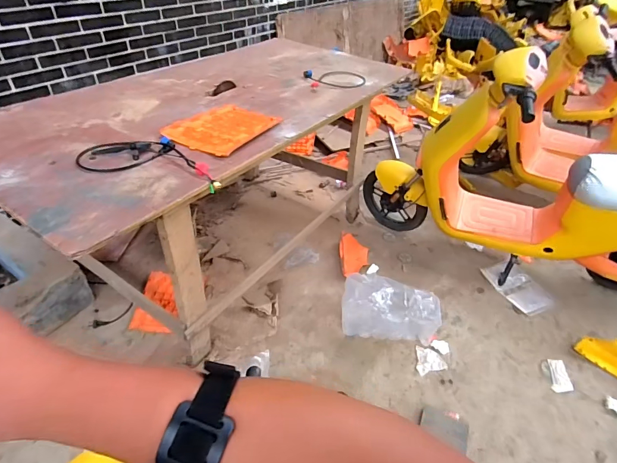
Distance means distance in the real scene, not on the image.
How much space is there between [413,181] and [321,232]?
0.570 m

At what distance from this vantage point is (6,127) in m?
1.142

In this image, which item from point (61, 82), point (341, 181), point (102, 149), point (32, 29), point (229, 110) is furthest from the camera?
point (341, 181)

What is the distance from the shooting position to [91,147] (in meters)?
1.058

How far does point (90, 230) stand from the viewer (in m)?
0.799

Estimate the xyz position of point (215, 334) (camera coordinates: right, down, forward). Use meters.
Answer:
(-0.389, 0.431, 1.545)

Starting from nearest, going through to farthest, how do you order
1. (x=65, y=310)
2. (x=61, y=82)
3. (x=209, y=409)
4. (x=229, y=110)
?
(x=209, y=409) → (x=229, y=110) → (x=65, y=310) → (x=61, y=82)

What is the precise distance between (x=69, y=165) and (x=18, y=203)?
187 mm

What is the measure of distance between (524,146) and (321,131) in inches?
53.05

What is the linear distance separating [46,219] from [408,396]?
127.9 centimetres

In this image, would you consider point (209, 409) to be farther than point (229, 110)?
No

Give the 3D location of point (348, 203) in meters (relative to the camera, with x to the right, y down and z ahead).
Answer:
(0.222, -0.159, 2.059)

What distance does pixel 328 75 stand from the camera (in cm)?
169.8

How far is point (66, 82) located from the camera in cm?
185.6

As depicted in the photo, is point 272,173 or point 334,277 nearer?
point 334,277

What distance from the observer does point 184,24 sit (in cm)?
223.0

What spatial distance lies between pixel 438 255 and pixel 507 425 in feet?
2.644

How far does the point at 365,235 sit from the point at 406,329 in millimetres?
639

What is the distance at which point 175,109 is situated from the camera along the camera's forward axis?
1342mm

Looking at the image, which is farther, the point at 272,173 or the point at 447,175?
the point at 272,173

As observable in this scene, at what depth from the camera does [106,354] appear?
1442mm

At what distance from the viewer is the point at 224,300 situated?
1396 mm

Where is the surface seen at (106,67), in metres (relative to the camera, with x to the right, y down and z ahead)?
(-1.105, -0.898, 1.989)
